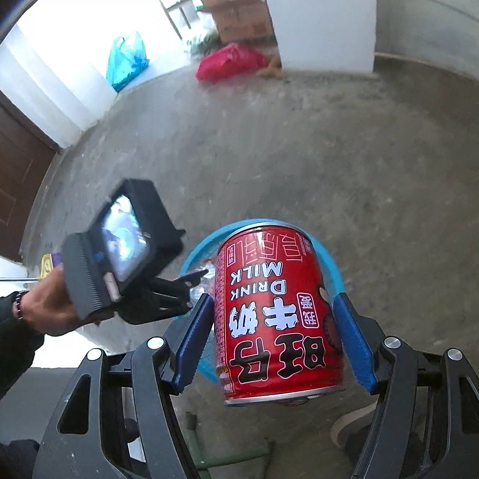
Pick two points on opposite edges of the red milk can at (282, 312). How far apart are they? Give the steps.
Physical span ≈ 5.5 cm
Edge pixels: (214, 315), (330, 311)
Span in the image = √((330 - 214)² + (315 - 311)²) = 116 px
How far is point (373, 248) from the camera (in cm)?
48.7
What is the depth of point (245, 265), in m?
0.107
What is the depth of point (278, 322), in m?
0.090
